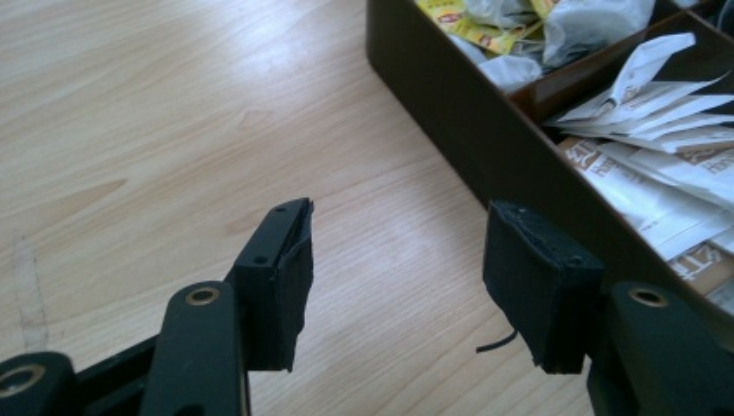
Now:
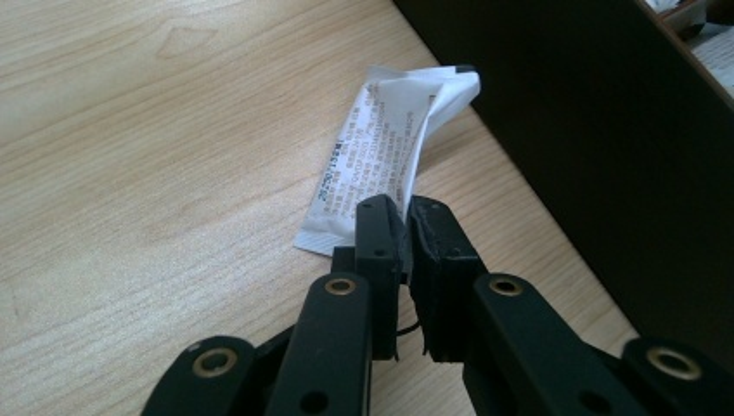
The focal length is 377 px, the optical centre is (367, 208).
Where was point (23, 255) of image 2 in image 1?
[161, 240]
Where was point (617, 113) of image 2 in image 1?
[501, 143]
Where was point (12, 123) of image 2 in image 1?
[160, 169]
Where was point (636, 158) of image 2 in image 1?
[518, 170]
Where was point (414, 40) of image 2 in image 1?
[400, 108]
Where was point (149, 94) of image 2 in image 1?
[232, 150]
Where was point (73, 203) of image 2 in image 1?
[188, 212]
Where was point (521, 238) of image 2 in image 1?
[471, 235]
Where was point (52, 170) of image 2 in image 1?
[178, 194]
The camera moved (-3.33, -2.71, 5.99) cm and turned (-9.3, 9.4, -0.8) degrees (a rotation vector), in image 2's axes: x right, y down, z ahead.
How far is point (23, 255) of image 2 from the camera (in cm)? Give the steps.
In image 1: (161, 240)
Lens distortion: small
With the camera's turn undone = (161, 240) rotated by (9.3, -9.4, 0.8) degrees = (72, 175)
Shift in y = 175 − 255 = -80 px
Pixels from centre = 175 − 208 = -33 px
Depth = (focal length × move down − pixels from centre × move ahead) / shift = (377 × (-2.71) − (-33) × 5.99) / (-80) = (-1021.67 − (-197.67)) / (-80) = -824 / (-80) = 10.3 cm
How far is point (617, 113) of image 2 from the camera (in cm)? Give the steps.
In image 1: (501, 143)
Lens distortion: small
With the camera's turn undone = (501, 143) rotated by (9.3, -9.4, 0.8) degrees = (440, 83)
Shift in x = 440 − 617 = -177 px
Pixels from centre = 440 − 367 = 73 px
Depth = (focal length × move right − pixels from centre × move ahead) / shift = (377 × (-3.33) − 73 × 5.99) / (-177) = (-1255.41 − 437.27) / (-177) = -1692.68 / (-177) = 9.6 cm
